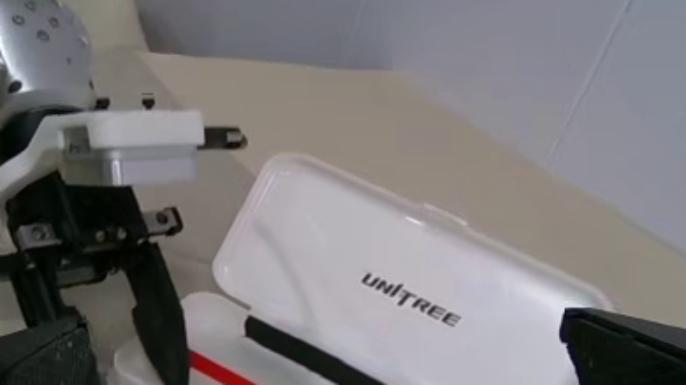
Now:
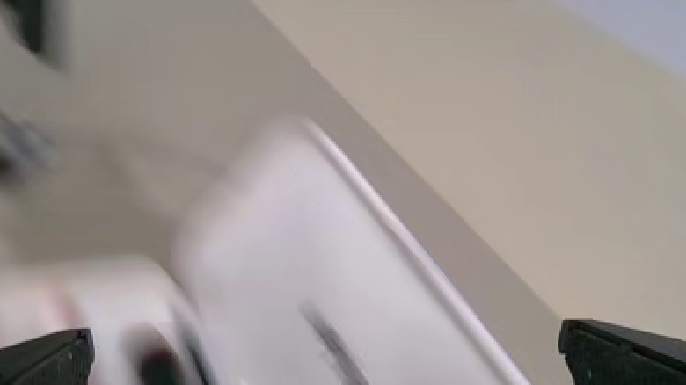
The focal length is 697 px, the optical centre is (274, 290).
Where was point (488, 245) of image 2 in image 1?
hidden
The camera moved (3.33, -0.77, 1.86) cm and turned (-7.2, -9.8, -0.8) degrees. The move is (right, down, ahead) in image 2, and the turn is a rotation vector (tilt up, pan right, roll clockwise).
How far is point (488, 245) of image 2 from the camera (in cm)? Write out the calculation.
In image 1: hidden, so can't triangulate
Depth by eye ≈ 40.9 cm
